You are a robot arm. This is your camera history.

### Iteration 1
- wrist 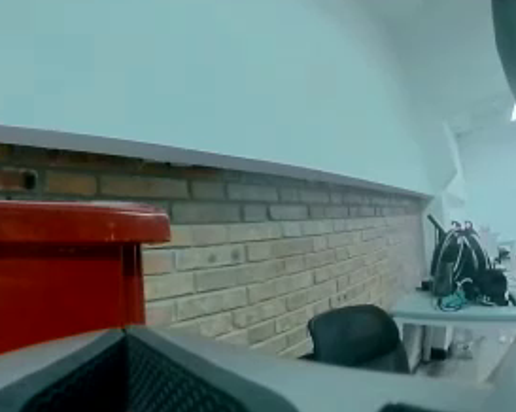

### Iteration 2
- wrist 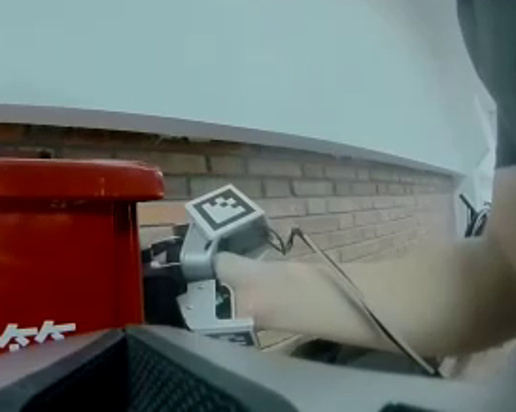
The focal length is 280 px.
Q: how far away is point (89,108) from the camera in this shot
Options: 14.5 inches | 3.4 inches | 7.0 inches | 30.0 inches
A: 14.5 inches
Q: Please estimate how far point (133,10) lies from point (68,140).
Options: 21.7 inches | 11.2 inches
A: 11.2 inches
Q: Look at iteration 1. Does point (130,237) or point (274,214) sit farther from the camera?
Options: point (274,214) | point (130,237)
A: point (274,214)
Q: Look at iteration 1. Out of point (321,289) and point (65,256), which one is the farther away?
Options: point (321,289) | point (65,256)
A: point (321,289)
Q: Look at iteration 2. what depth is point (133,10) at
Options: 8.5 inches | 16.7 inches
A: 16.7 inches
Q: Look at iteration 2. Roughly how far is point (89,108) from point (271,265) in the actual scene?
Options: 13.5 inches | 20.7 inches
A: 13.5 inches
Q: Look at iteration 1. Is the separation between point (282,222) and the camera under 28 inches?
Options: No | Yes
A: No
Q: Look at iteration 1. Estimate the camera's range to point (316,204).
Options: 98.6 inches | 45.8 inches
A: 45.8 inches
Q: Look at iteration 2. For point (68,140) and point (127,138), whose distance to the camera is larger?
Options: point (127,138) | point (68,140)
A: point (127,138)
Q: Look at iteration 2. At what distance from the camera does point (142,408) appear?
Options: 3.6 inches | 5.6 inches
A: 3.6 inches
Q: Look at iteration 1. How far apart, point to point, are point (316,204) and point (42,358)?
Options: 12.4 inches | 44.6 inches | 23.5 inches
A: 44.6 inches
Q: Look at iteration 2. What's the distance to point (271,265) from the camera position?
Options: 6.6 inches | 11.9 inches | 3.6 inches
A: 11.9 inches
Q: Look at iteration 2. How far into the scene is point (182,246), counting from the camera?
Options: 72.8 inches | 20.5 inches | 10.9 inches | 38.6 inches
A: 10.9 inches
